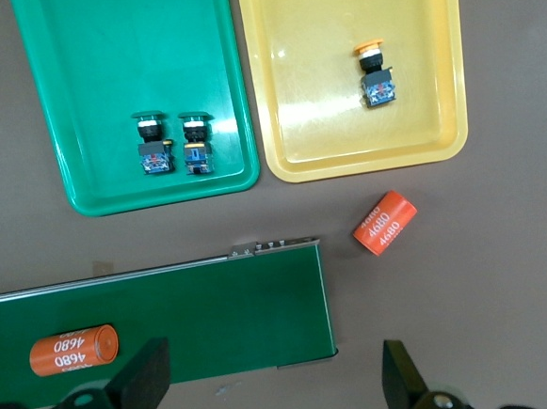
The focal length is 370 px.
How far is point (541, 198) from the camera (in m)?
0.518
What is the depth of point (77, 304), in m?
0.447
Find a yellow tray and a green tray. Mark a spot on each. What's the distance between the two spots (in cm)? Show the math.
Yellow tray: pixel (321, 133), depth ≈ 49.0 cm
Green tray: pixel (114, 55), depth ≈ 46.4 cm
Gap across the image ≈ 28.4 cm
Depth gap = 49.0 − 46.4 = 2.6 cm
Total distance = √(gap across the image² + depth gap²) = √(28.4² + 2.6²) = 28.5 cm
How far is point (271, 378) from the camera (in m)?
0.549
